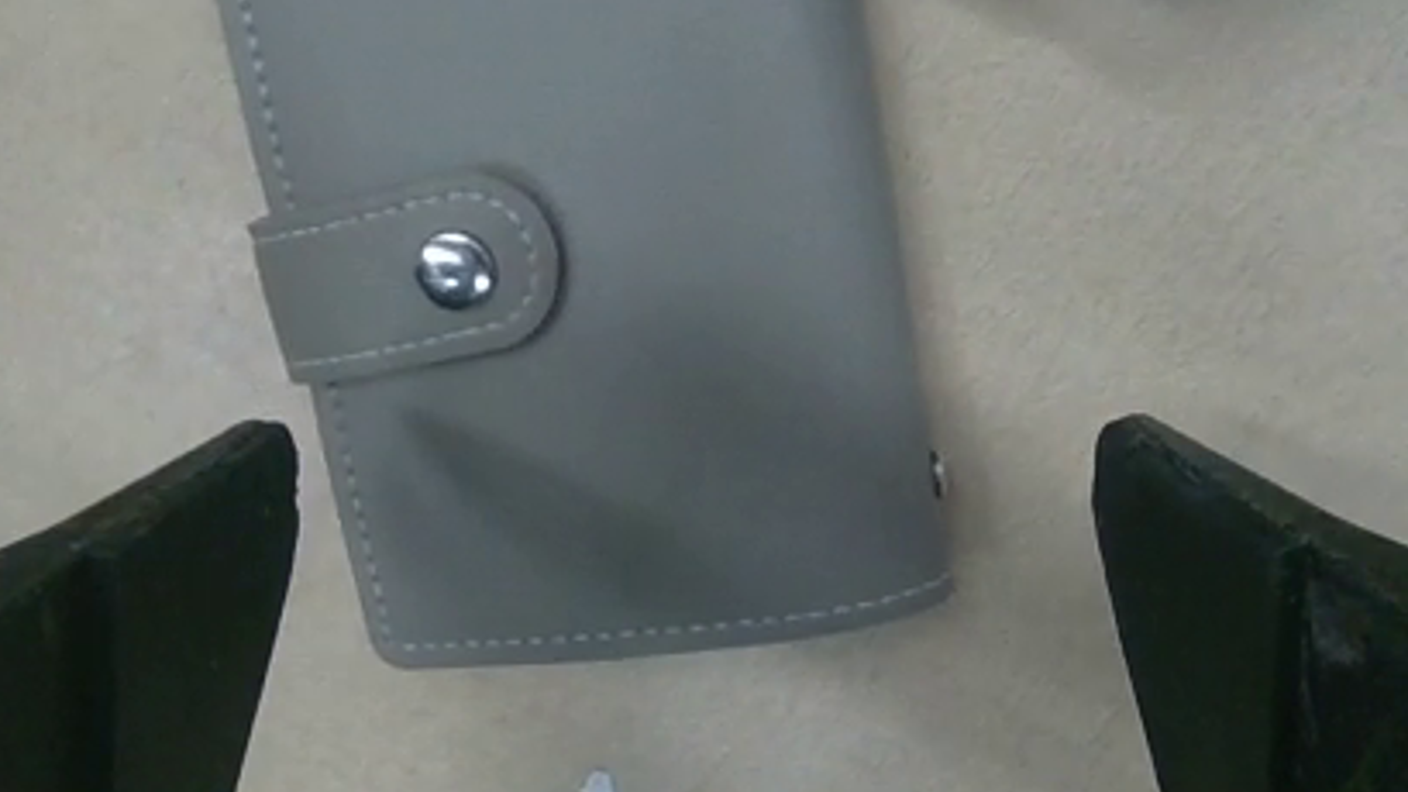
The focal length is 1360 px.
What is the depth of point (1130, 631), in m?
0.138
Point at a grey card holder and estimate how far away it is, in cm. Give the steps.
Pixel: (583, 242)
Endpoints: (263, 277), (885, 177)
Apparent size = sqrt((885 - 263)^2 + (277 - 177)^2) = 630 px
True size ≈ 7.7 cm
Depth = focal length * true size / apparent size = 1360 * 7.7 / 630 = 16.6 cm
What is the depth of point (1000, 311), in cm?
17.5
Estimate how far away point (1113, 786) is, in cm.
18.5
